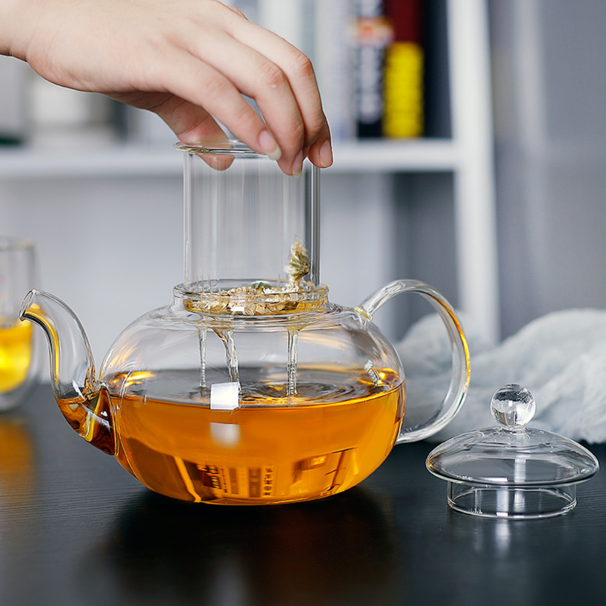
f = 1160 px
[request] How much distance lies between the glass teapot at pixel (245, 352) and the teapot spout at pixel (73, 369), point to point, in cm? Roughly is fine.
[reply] ~8cm
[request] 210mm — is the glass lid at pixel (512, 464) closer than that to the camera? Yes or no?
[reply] no
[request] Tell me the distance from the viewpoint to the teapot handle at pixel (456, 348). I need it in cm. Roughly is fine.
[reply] ~58cm
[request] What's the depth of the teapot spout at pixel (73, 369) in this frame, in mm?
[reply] ~540mm
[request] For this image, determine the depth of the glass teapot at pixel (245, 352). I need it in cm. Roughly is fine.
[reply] ~52cm
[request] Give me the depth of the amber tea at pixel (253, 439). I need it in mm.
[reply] ~492mm
